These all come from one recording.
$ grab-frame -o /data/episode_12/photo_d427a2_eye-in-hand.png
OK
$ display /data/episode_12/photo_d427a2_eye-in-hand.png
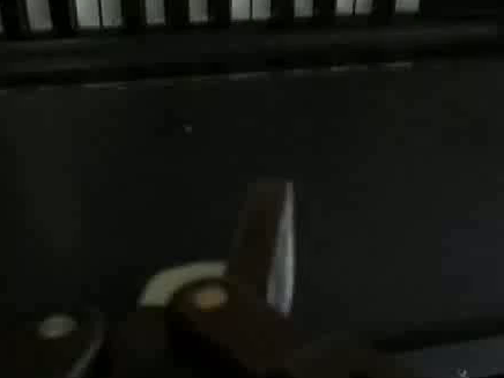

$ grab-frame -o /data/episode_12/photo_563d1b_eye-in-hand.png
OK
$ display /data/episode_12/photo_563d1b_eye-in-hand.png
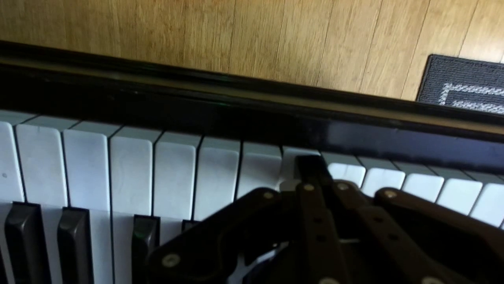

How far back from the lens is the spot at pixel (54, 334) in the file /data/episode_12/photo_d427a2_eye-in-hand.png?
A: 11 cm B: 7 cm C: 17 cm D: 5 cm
A
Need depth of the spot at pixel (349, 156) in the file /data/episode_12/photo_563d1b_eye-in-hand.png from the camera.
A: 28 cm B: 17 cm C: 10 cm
B
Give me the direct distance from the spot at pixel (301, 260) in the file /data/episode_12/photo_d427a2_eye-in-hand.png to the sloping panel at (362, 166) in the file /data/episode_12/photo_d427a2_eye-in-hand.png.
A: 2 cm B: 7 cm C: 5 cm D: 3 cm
B
